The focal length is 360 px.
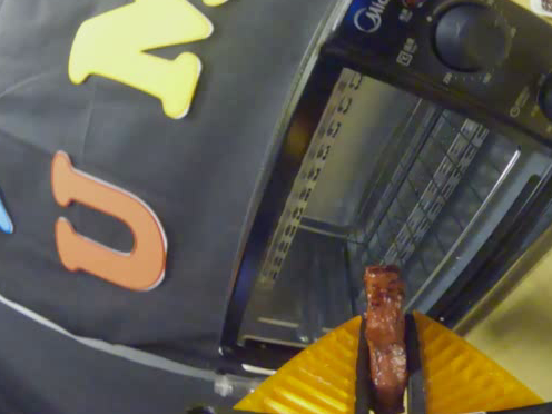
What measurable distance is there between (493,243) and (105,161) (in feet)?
2.169

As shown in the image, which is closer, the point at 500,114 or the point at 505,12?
the point at 505,12

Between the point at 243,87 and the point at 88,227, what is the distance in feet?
1.592

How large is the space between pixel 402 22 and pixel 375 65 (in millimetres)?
25

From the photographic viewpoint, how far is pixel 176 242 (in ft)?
2.247

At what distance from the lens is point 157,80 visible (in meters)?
0.557

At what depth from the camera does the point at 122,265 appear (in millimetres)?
734

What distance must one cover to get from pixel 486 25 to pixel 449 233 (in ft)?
0.593

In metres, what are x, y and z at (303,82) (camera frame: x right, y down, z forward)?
(0.010, -0.065, 0.158)

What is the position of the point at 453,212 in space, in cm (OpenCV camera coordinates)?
(13.3, 0.6, 24.7)

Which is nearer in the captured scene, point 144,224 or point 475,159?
point 475,159

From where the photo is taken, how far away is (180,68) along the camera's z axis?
1.776 feet

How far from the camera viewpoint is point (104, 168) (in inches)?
25.36

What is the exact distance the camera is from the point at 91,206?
68.4 centimetres

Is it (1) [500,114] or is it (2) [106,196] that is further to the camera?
(2) [106,196]

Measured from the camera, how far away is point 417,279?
0.270 metres

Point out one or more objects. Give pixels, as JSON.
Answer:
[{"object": "black toaster oven", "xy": [435, 137]}, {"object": "wire rack", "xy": [424, 199]}]

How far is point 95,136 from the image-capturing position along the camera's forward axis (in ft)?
2.033
